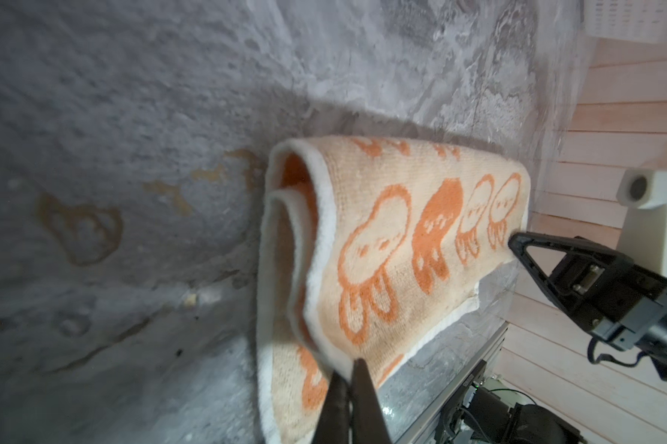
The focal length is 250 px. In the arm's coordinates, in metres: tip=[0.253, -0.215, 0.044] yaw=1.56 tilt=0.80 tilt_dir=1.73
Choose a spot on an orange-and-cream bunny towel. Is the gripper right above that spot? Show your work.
Orange-and-cream bunny towel: at (392, 219)
Spot straight below the gripper: (304, 337)
Gap right in the picture ≈ 0.038 m
Gap up in the picture ≈ 0.046 m
Picture right, in the arm's axes = (cos(yaw), sin(yaw)) = (cos(1.56), sin(1.56)) = (0.011, 1.000)
Picture up, in the arm's axes = (-sin(yaw), cos(yaw)) = (-1.000, 0.011)
Move = gap right × picture right + gap up × picture up = 0.038 × (0.011, 1.000) + 0.046 × (-1.000, 0.011) = (-0.046, 0.039) m
Goal = tip + move = (0.253, -0.215) + (-0.046, 0.039) = (0.207, -0.176) m
Distance to move = √((-0.046)² + 0.039²) = 0.060 m
Lined up (within 0.02 m)? 0.060 ≥ 0.02, so no
